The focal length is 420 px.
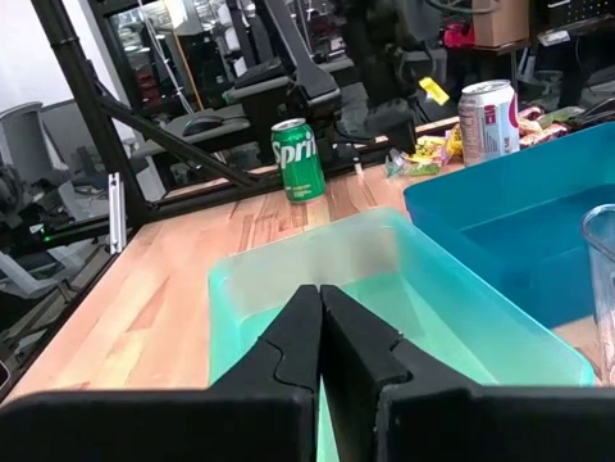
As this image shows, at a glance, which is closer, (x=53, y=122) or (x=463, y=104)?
(x=463, y=104)

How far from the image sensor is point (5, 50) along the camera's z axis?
288.7 centimetres

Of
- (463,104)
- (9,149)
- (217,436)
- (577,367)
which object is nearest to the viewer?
(217,436)

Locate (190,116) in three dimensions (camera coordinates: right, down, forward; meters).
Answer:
(-0.454, -0.443, 1.583)

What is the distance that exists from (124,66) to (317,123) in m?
3.393

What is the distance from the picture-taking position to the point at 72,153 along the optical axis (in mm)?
3138

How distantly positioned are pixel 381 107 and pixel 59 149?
3.257 meters

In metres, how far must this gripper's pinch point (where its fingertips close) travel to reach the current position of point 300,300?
0.016

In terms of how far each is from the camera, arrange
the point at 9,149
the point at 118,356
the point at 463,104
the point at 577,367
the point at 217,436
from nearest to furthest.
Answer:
1. the point at 217,436
2. the point at 577,367
3. the point at 118,356
4. the point at 463,104
5. the point at 9,149

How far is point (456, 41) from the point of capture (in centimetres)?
263.4

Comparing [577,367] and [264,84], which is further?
[264,84]

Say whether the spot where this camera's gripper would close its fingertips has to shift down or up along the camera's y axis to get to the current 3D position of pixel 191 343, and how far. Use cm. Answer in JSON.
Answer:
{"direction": "down", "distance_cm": 9.2}

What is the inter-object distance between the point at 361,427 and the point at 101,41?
395.9cm

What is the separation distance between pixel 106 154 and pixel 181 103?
3.029 meters

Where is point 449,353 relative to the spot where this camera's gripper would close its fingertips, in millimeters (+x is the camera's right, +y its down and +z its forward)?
(100, 72, 204)

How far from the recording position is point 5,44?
2881mm

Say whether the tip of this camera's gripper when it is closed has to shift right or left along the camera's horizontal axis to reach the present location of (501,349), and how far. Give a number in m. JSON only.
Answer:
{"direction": "right", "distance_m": 0.116}

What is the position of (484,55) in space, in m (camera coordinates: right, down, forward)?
(0.993, -0.982, 2.385)

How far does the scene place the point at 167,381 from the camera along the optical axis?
0.359 m

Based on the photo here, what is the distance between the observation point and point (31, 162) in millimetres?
1730

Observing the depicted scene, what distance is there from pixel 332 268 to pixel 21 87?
356.2 centimetres

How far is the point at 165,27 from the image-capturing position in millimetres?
3300

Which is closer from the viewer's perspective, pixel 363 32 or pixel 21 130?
pixel 363 32

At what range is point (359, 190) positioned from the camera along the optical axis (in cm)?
65.2

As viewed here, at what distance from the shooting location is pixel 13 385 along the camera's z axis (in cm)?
42.0

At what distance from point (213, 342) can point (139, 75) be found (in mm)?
3835

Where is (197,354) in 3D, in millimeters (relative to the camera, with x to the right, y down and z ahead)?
(-103, 116, 383)
